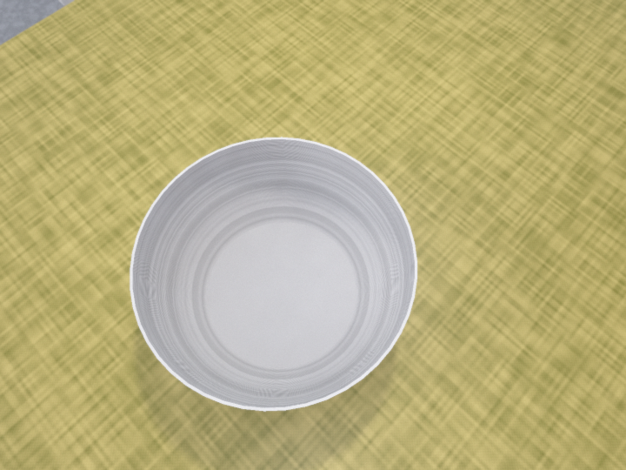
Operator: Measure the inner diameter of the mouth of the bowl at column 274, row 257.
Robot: 162 millimeters.
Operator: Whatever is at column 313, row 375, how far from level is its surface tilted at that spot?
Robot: 56 deg.
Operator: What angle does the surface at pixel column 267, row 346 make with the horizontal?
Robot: 0 deg.
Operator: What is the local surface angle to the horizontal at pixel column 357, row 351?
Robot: 61 deg.
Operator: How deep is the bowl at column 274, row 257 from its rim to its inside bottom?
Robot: 72 millimeters.
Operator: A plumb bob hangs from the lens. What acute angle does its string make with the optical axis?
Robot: 22 deg.
